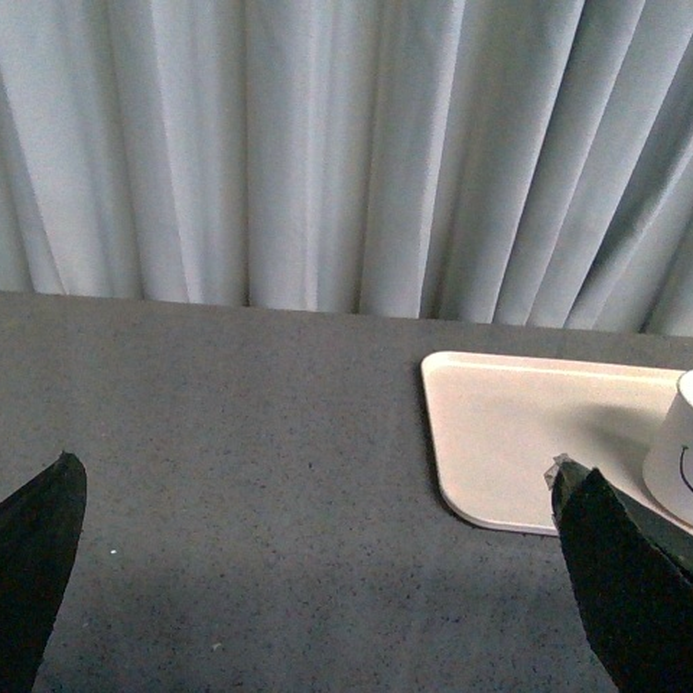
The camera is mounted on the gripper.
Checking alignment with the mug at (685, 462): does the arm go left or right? right
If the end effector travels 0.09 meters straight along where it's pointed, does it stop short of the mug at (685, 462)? yes
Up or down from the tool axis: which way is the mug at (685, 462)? down
